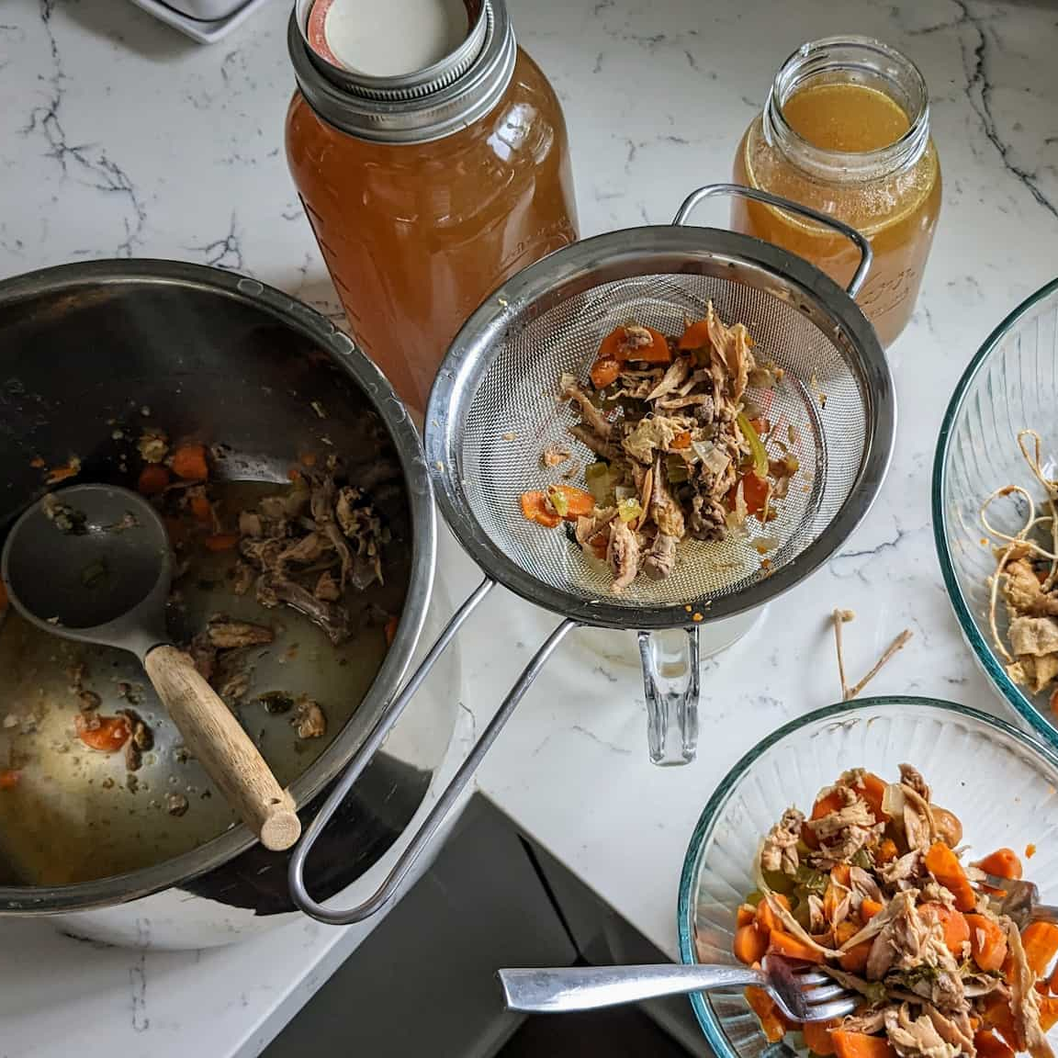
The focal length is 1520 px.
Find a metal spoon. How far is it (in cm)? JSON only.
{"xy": [124, 607], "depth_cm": 64.4}
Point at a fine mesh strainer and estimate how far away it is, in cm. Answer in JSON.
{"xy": [533, 422], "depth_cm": 60.5}
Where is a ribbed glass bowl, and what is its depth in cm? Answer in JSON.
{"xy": [969, 791], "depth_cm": 61.5}
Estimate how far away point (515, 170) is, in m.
0.58
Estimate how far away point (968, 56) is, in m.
0.75
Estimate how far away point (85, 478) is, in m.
0.69
